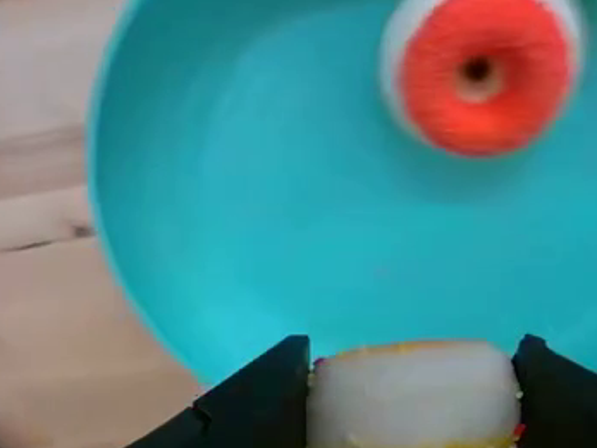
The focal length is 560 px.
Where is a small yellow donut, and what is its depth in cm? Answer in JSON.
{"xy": [412, 407], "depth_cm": 8.7}
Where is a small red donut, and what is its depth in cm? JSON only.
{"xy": [480, 61], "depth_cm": 13.1}
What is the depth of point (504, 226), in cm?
17.7
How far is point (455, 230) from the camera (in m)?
0.179
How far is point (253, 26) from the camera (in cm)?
14.2
